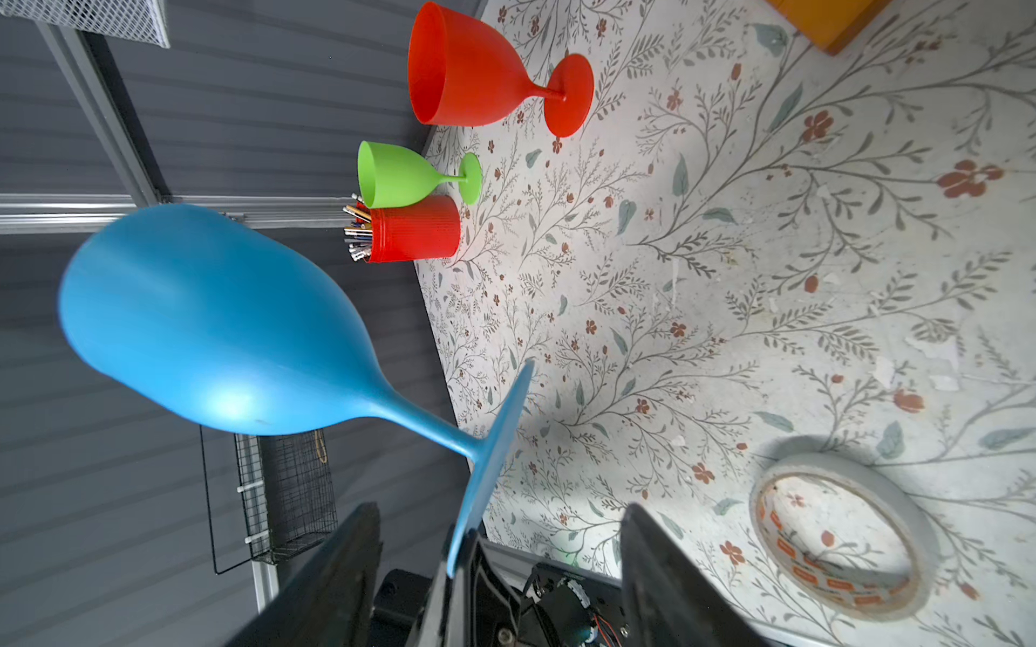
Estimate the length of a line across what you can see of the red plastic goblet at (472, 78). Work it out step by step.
Physical size: about 18.3 cm
Edge pixels: (409, 56), (585, 119)
Size in pixels = sqrt((585 - 409)^2 + (119 - 56)^2) = 187 px
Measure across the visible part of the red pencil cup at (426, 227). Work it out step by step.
Physical size: about 14.6 cm
Edge pixels: (373, 232), (459, 225)
Size in pixels = sqrt((459 - 373)^2 + (232 - 225)^2) = 86 px
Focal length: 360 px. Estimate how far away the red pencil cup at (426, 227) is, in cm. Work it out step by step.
Depth = focal length * physical size / size in pixels = 360 * 14.6 / 86 = 61.1 cm
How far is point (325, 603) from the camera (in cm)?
6.7
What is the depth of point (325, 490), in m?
0.654
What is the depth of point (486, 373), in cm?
64.1
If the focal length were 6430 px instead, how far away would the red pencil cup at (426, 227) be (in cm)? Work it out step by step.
Depth = focal length * physical size / size in pixels = 6430 * 14.6 / 86 = 1091.6 cm
